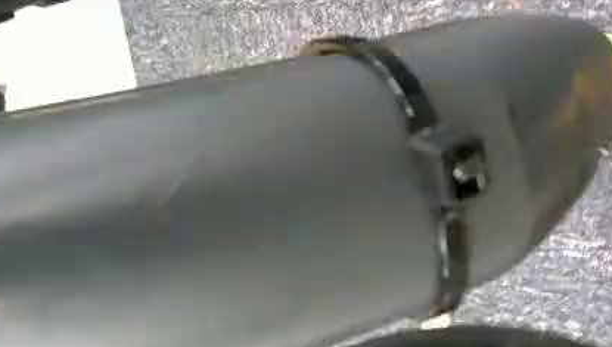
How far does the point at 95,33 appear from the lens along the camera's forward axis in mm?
998

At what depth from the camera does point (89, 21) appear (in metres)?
0.991

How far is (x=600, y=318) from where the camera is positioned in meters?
0.628

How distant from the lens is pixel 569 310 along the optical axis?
649mm

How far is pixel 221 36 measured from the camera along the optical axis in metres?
0.853

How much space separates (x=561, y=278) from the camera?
0.643 meters

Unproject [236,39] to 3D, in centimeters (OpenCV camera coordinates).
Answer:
(-9.1, -17.8, 83.7)

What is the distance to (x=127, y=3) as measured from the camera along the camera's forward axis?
0.972 m

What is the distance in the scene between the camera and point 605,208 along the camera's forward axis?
589 millimetres

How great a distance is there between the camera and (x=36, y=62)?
976 millimetres
